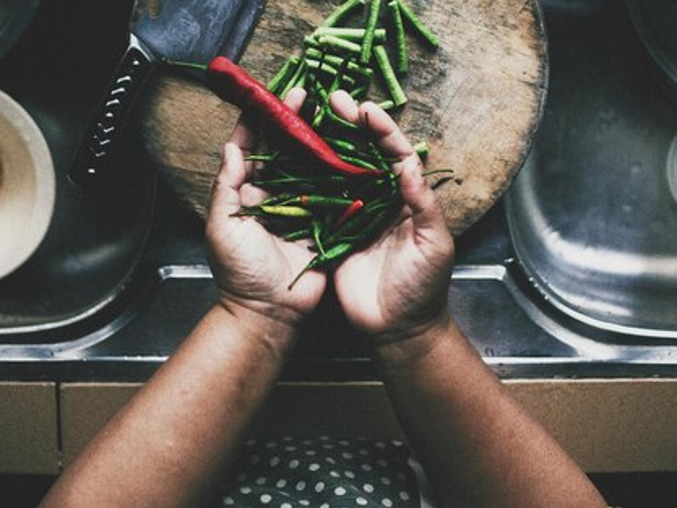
Tell me how wide the red chili pepper at (275, 114) is. Give it in inches. Tell me briefly.
The red chili pepper at (275, 114): about 0.8 inches.
how far away is the red chili pepper at (275, 114) from the camera in this shot
Give it in inches. Tell me briefly.
28.6 inches from the camera.
